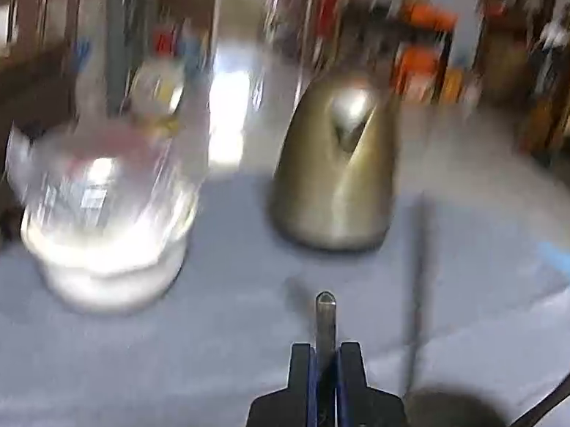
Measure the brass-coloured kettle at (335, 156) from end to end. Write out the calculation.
Physical size: about 20.3 cm
Opposite edges: (327, 250), (343, 73)
Size in the image = sqrt((343 - 327)^2 + (250 - 73)^2) = 178 px
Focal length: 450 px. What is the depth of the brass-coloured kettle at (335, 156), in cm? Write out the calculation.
Distance from the camera = focal length * physical size / size in the image = 450 * 20.3 / 178 = 51.3 cm
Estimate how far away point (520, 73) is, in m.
4.189
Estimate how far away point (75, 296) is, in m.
0.382
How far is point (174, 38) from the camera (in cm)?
364.7
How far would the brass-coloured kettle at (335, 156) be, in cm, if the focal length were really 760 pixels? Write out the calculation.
Distance from the camera = focal length * physical size / size in the image = 760 * 20.3 / 178 = 86.7 cm
